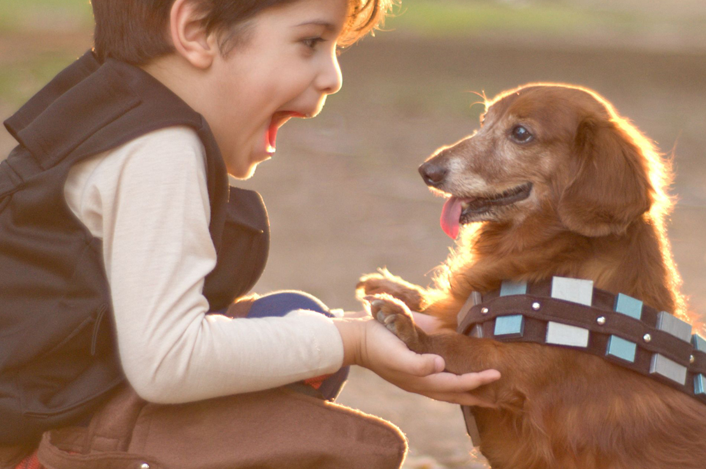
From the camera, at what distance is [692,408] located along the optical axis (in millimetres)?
3224

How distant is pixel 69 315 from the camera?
3032 mm

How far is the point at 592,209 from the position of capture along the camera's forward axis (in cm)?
329

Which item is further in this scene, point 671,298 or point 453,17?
point 453,17

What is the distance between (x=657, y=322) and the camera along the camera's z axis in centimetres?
321

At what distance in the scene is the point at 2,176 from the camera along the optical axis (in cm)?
308

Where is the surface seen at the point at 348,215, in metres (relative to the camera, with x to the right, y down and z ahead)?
(-0.03, -0.11, 8.98)

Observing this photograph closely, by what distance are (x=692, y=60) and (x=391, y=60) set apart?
12.7 feet

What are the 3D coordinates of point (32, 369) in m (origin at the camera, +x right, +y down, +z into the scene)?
(-0.65, 0.27, 3.08)

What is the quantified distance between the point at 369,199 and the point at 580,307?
630 centimetres

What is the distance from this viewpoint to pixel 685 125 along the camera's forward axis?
41.0 ft

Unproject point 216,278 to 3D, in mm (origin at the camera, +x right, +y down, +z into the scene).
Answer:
(-297, 96, 3324)

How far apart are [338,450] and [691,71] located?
13.6 m

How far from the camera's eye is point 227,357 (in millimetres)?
2997

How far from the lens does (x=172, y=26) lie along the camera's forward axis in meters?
3.10

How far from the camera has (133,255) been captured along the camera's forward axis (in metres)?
2.94

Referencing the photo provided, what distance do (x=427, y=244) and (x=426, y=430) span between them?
2.72 meters

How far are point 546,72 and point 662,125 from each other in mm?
2490

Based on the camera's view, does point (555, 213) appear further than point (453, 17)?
No

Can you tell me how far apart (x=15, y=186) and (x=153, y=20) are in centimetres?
44

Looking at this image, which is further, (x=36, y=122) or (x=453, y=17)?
(x=453, y=17)
